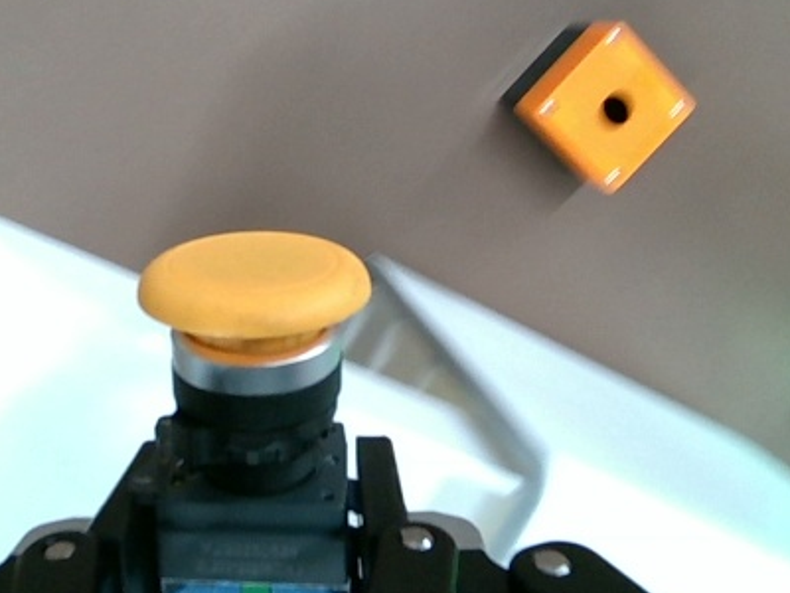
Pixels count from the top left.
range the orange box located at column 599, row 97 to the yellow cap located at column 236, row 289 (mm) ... 402
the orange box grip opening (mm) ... 98
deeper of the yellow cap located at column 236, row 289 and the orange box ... orange box
